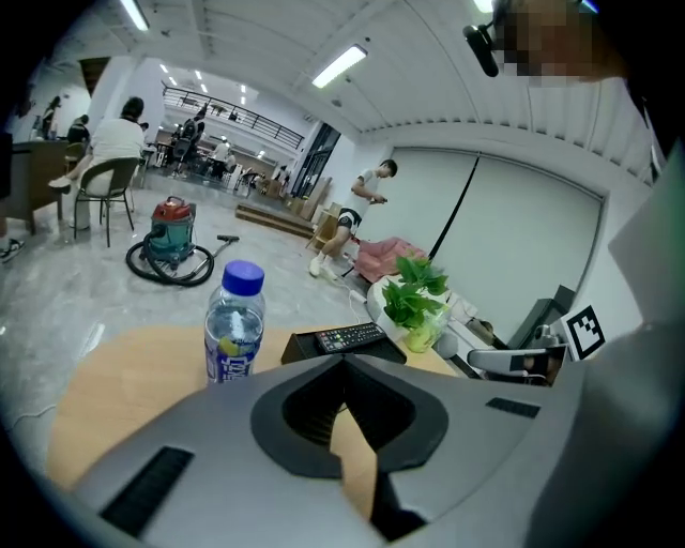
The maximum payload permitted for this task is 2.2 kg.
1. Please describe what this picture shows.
A wide-angle view from a gripper shows a light wooden table holding a bottle, a remote control and a leafy green plant, with a vacuum cleaner and several people in a large indoor space beyond.
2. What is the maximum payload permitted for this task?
The maximum permitted payload is 2.2 kg.
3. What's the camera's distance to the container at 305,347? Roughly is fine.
0.3 m.
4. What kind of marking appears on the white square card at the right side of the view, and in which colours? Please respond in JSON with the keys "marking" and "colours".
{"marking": "blocky square fiducial-style pattern", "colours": ["black", "white"]}
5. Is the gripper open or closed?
It appears to be open.
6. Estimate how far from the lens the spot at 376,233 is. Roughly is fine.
2.8 m.
